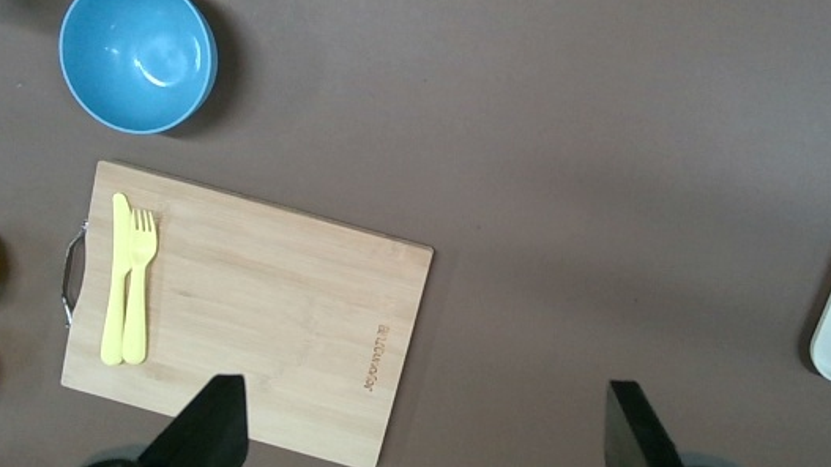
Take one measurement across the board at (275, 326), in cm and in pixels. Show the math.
Physical span: about 32.6 cm
Edge pixels: (84, 274), (405, 361)
Apparent span = sqrt((405 - 84)^2 + (361 - 274)^2) = 333 px
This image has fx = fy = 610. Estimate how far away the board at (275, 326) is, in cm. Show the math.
Distance from the camera = focal length * physical span / apparent span = 610 * 32.6 / 333 = 59.7 cm
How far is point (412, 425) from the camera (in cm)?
61.6
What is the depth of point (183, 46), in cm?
55.4
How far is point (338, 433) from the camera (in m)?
0.607
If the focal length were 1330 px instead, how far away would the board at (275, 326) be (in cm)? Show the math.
Distance from the camera = focal length * physical span / apparent span = 1330 * 32.6 / 333 = 130.2 cm
